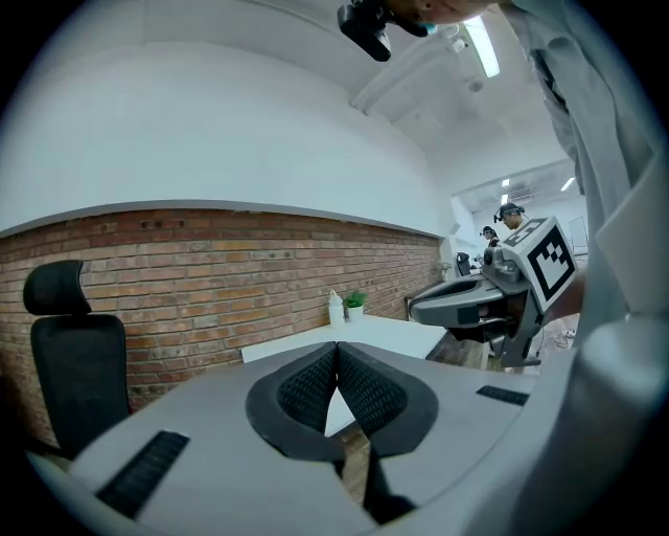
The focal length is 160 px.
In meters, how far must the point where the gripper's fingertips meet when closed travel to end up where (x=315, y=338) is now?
0.736

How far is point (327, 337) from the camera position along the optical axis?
764mm

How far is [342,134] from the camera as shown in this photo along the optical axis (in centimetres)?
110.2

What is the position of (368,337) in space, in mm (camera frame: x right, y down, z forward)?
(163, 343, 712)

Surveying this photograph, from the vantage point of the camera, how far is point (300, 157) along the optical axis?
83.5 cm

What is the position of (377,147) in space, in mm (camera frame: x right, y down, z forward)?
(459, -1267, 1411)

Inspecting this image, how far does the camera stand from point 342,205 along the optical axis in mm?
981

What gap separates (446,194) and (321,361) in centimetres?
333.6

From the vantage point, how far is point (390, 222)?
129.5 cm

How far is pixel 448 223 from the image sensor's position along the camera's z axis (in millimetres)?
2321

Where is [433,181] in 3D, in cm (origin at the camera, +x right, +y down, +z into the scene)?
(183.3, -157.7, 244.7)

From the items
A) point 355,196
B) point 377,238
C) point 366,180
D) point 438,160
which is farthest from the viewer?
point 438,160

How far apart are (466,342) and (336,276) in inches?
80.59

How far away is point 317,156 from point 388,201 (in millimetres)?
737

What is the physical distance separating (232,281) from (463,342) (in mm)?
2584

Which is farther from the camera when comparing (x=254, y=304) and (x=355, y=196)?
(x=355, y=196)

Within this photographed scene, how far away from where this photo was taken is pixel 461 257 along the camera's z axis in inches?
91.02

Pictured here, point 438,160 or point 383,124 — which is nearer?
point 383,124

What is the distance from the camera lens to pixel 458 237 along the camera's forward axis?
108.12 inches

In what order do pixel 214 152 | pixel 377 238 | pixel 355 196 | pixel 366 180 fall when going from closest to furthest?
pixel 214 152
pixel 355 196
pixel 366 180
pixel 377 238

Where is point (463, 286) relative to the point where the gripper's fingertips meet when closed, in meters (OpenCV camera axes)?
(0.162, -0.027, 0.063)

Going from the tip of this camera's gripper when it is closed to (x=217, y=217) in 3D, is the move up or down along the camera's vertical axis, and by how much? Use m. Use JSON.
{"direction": "up", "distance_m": 0.303}

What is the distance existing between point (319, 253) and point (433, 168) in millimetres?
3101

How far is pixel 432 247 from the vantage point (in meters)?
2.223

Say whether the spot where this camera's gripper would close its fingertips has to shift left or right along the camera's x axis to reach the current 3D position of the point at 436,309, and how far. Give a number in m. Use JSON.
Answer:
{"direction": "right", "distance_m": 0.100}

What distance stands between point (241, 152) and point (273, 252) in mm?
561

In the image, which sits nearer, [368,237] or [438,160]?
[368,237]
